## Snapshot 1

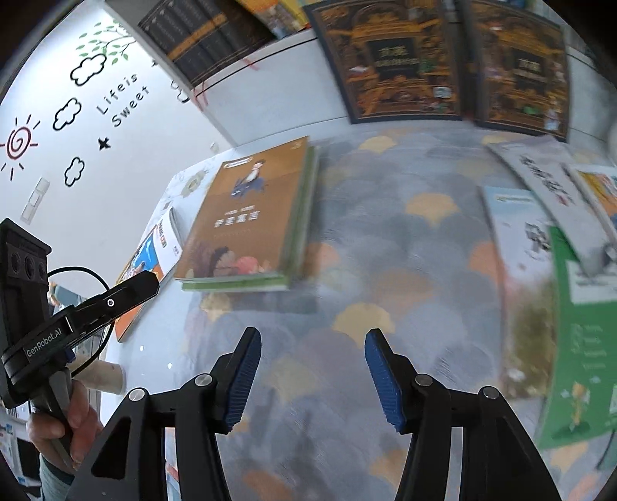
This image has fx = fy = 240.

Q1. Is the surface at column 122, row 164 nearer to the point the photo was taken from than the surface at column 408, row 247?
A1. No

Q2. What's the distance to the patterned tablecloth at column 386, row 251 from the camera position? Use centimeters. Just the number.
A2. 23.1

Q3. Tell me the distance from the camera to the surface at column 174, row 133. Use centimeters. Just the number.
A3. 129.8

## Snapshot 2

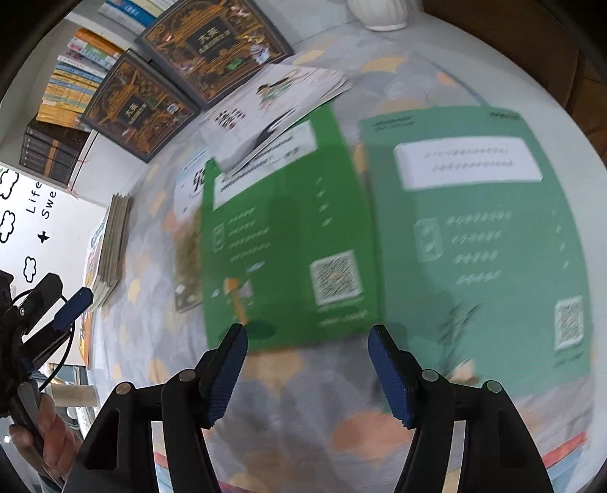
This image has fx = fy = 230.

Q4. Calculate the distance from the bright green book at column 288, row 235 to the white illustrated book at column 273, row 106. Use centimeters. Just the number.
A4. 17.2

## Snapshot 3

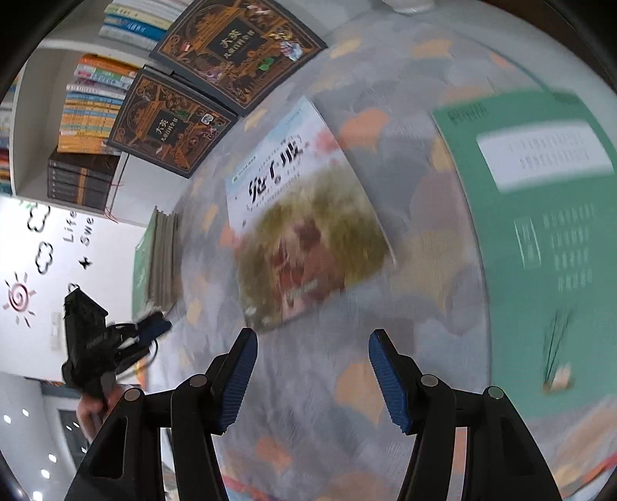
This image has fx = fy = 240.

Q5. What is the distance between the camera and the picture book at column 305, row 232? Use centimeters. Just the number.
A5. 20.6

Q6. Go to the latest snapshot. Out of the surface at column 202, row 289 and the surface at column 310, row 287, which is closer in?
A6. surface at column 310, row 287

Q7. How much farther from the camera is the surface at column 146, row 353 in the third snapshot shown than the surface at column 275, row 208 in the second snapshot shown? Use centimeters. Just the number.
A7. 8.8

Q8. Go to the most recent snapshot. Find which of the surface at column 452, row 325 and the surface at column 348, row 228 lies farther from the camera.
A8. surface at column 348, row 228

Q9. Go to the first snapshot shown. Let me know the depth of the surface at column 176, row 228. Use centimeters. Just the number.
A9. 41.6

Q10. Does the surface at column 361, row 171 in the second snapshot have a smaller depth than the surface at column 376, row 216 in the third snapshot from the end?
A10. Yes

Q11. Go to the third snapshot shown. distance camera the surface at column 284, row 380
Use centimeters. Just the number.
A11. 20.2

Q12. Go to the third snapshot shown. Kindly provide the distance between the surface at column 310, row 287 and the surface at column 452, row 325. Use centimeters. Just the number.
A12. 11.3

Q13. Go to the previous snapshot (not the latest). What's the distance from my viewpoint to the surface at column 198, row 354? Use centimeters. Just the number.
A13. 20.4

